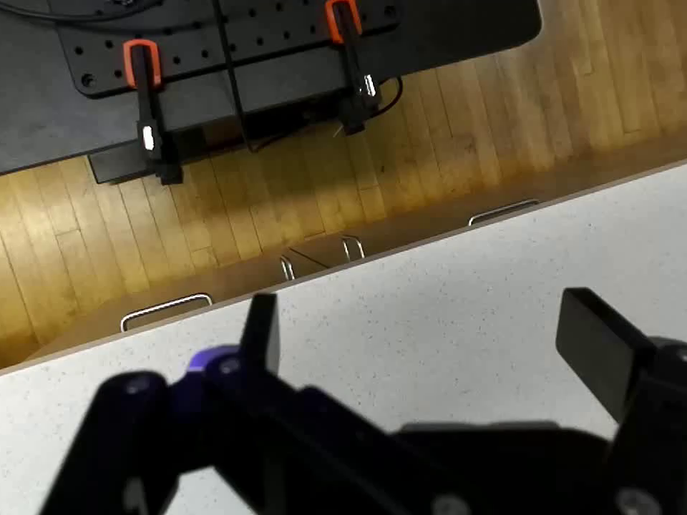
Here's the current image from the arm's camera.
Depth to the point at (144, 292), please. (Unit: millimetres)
1224
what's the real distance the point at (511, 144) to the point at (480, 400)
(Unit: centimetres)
108.3
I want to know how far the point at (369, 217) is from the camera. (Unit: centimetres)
140.0
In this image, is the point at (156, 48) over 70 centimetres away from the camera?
No
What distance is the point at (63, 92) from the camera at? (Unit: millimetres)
441
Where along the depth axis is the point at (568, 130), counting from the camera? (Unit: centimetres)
151.5
